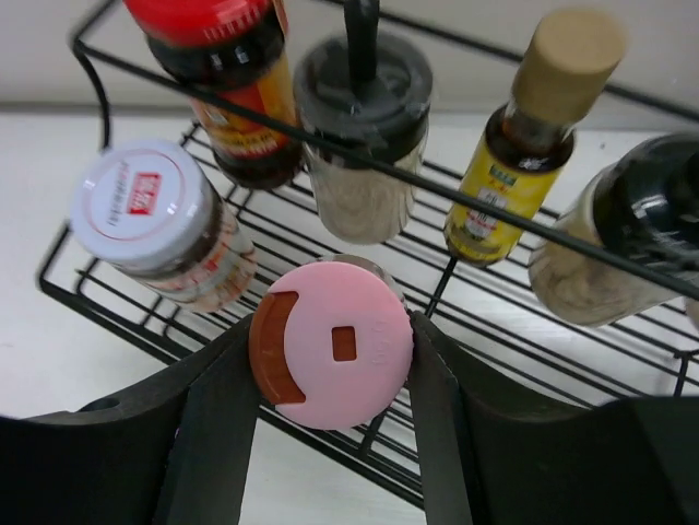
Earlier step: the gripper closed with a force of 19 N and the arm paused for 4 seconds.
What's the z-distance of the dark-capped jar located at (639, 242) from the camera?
16.6 cm

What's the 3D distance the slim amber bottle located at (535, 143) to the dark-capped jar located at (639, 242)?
5.5 cm

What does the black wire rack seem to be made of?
Metal

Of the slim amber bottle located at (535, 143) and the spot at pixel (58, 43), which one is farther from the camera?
the spot at pixel (58, 43)

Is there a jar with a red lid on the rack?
Yes, near the back.

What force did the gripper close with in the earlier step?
The gripper closed with a force of 19 N.

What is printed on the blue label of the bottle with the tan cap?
The label on the tan-capped bottle is yellow, not blue.

